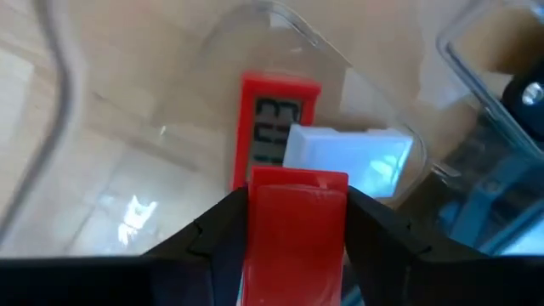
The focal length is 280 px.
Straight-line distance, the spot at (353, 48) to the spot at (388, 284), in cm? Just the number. 10.5
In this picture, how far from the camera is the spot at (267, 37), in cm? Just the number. 12.6
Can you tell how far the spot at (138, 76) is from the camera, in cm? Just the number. 12.7
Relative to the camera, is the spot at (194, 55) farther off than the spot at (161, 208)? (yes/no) no
